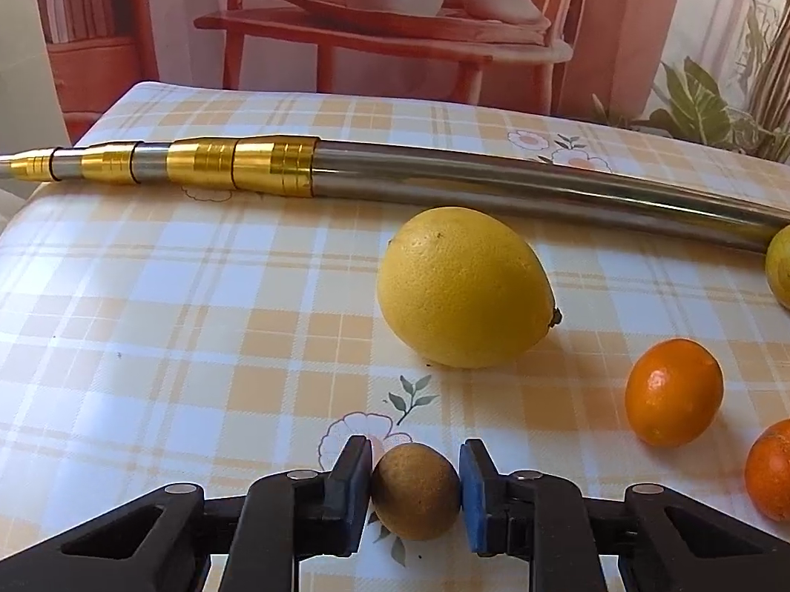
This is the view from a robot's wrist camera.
> Which item is bigger in physical size, the tangerine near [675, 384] or the round yellow-green fruit near [465, 294]? Return JSON.
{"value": "round yellow-green fruit"}
> The tangerine is fixed in place; which horizontal direction should the round yellow-green fruit near [465, 294] be shifted to reach it? Return JSON.
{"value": "right"}
> For moving the tangerine to the round yellow-green fruit near [465, 294], state the direction in the image: up or down. Return JSON.
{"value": "up"}
